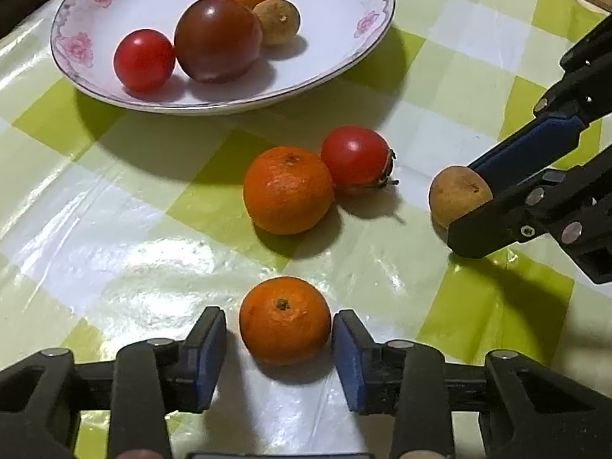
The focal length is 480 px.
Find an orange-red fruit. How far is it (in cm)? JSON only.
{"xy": [284, 317], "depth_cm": 13.9}
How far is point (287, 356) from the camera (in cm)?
13.9
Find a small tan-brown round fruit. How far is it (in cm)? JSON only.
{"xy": [457, 189], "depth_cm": 16.9}
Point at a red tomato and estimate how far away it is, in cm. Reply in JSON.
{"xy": [145, 57], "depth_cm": 20.2}
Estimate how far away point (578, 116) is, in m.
0.14
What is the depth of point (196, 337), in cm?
12.0
